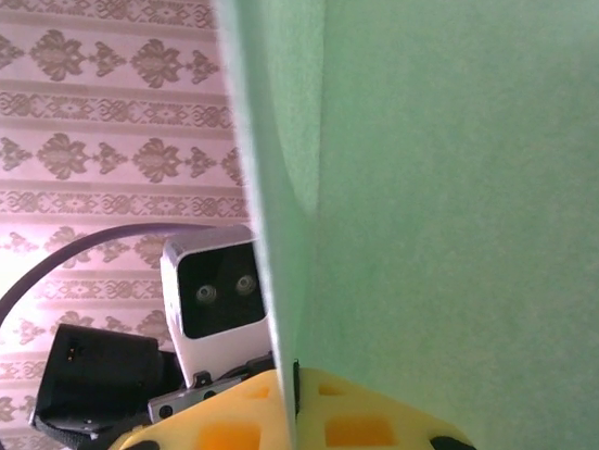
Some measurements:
Of pixel (220, 417) and pixel (243, 291), which one is farther from the camera?
Pixel (243, 291).
Which of pixel (75, 10) and pixel (250, 447) is the camera farther from?
Pixel (75, 10).
Camera distance of pixel (264, 383)?
About 8.2 cm.
Compute the depth of pixel (167, 435) in camera coordinates.
About 6.4 cm.
Give the depth of pixel (325, 388) relative to the camera.
About 7.9 cm.
